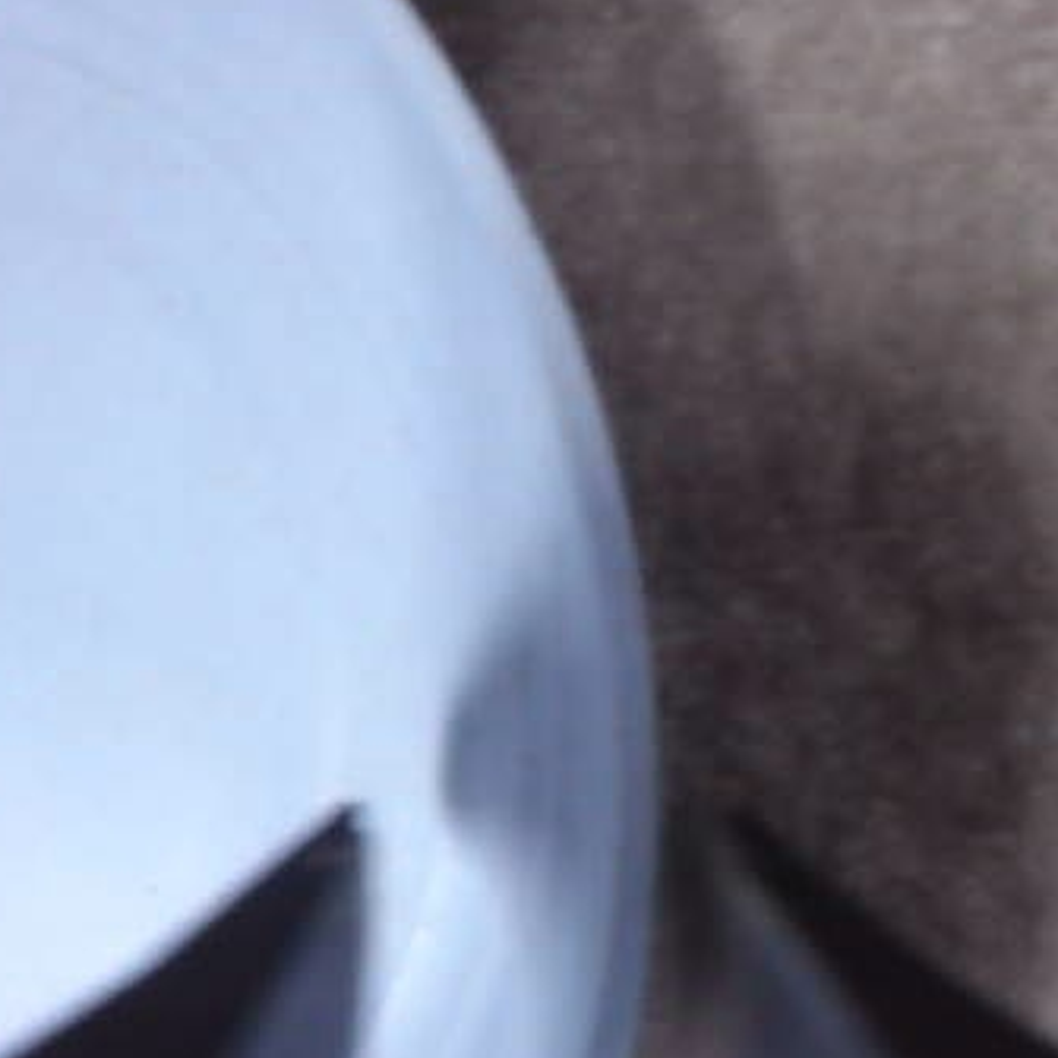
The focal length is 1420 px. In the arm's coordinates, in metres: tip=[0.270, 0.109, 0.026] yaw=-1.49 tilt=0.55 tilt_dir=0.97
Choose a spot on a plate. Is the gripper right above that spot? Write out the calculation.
Plate: pixel (58, 456)
Spot straight below the gripper: (604, 873)
Error right in the picture ≈ -0.061 m
Error up in the picture ≈ 0.040 m
Picture right, in the arm's axes = (cos(yaw), sin(yaw)) = (cos(-1.49), sin(-1.49)) = (0.081, -0.997)
Picture up, in the arm's axes = (-sin(yaw), cos(yaw)) = (0.997, 0.081)
Move = error right · picture right + error up · picture up = -0.061 · (0.081, -0.997) + 0.040 · (0.997, 0.081) = (0.035, 0.064) m
Target = tip + move = (0.270, 0.109) + (0.035, 0.064) = (0.305, 0.173) m
Distance to move = √(0.035² + 0.064²) = 0.073 m
Lined up (within 0.02 m)? 0.073 ≥ 0.02, so no
